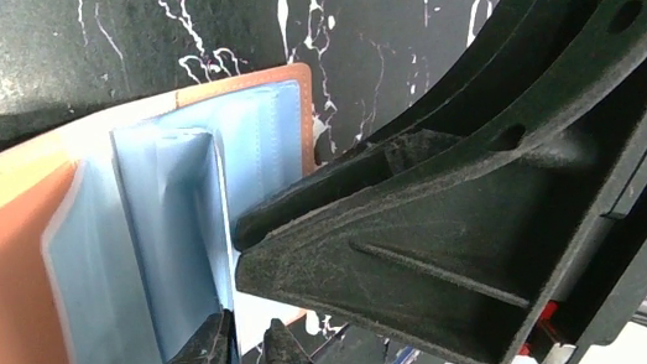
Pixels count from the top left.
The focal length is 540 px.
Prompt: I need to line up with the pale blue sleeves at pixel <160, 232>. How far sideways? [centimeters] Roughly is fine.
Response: left 2 centimeters

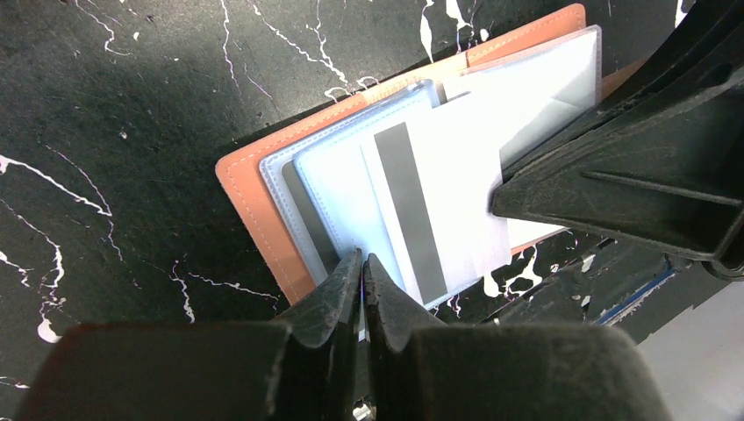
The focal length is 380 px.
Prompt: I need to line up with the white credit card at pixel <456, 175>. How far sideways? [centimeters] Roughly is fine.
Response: right 4 centimeters

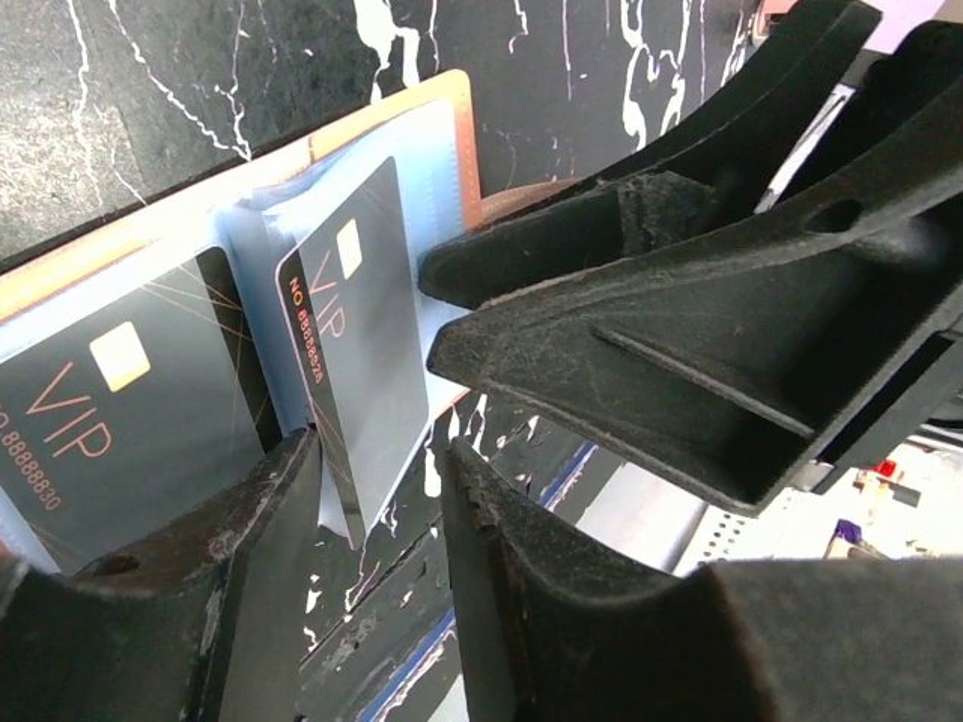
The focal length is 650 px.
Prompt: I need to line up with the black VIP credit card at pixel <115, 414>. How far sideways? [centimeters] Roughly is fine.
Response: left 5 centimeters

